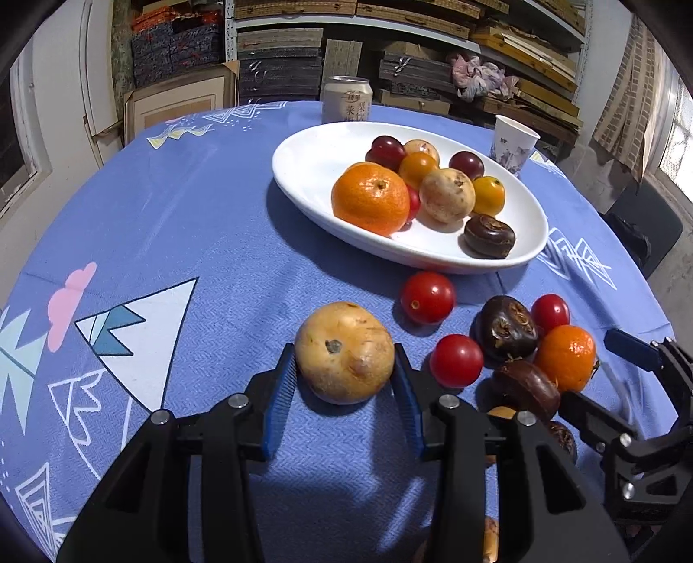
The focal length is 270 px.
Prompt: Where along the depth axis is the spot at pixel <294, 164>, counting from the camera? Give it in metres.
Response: 0.214

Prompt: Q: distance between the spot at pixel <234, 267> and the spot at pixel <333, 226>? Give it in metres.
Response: 0.072

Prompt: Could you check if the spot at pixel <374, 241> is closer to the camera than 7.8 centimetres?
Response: no

